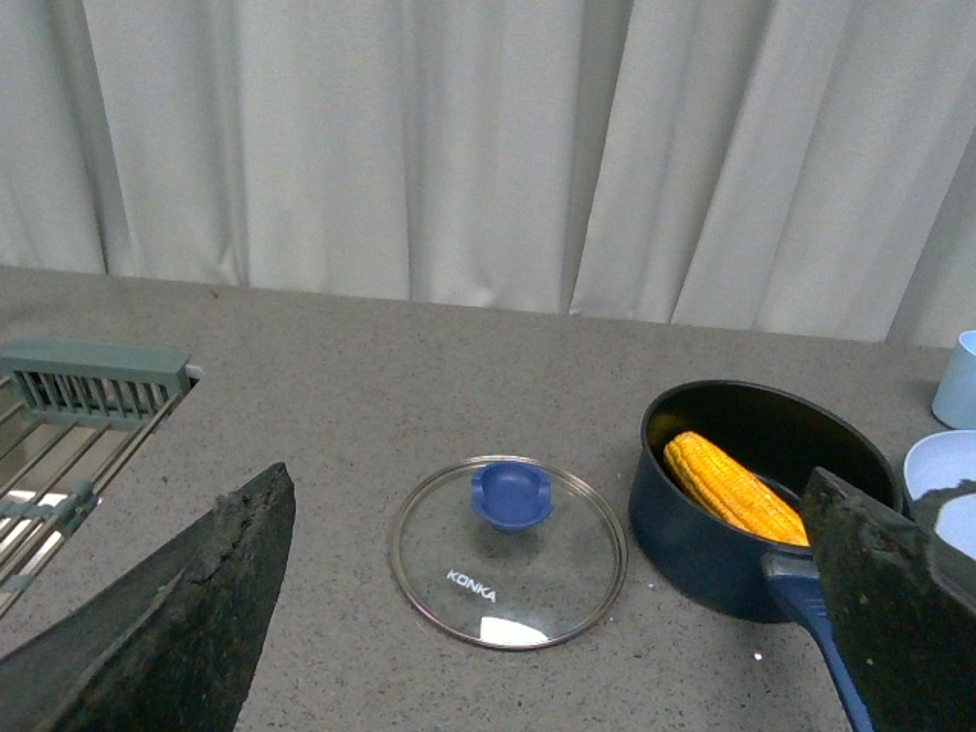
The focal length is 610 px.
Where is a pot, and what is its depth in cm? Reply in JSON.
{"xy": [743, 575], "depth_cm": 37.5}
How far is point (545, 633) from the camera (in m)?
0.386
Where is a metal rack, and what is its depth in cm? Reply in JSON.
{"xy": [80, 403], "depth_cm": 64.4}
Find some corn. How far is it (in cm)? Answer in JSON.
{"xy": [709, 476], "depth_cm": 43.0}
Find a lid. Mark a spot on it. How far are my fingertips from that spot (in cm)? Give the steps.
Where the fingertips would meet: at (548, 486), depth ≈ 10.2 cm
Lid: at (510, 549), depth ≈ 44.0 cm
Forward = object depth − fingertip depth = 44.0 − 10.2 = 33.8 cm
Right of the fingertips ≈ 0.7 cm
Down from the fingertips ≈ 10.7 cm
Total distance = √(forward² + right² + down²) = √(33.8² + 0.7² + 10.7²) = 35.5 cm
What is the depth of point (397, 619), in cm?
38.8
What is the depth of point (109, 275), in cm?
77.0
